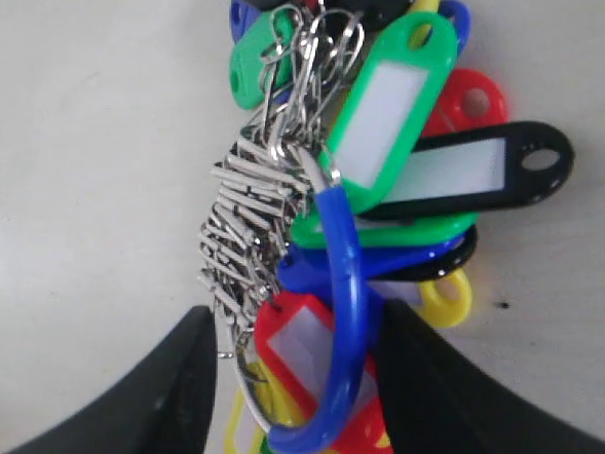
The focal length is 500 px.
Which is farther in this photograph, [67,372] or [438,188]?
[67,372]

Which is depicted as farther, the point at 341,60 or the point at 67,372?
the point at 67,372

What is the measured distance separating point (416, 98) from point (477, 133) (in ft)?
0.046

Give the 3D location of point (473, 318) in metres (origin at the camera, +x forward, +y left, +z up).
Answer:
(0.117, -0.039, -0.021)

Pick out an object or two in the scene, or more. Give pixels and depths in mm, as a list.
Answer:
- red tag [309,355]: 123 mm

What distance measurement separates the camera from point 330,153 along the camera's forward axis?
4.52 inches

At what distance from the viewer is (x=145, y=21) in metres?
0.223

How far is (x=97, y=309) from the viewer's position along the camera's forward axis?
0.255m

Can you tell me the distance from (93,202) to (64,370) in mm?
98

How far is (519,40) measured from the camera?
4.30 inches

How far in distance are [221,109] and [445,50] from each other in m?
0.101

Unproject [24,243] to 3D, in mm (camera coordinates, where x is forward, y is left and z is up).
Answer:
(332, 181, -11)

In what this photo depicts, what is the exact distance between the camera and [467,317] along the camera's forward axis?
0.118 metres

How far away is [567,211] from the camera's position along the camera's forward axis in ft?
0.339

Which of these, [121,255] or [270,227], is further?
[121,255]

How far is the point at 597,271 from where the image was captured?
0.328ft

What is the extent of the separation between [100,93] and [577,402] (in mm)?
241

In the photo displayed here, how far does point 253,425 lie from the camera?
15.9cm
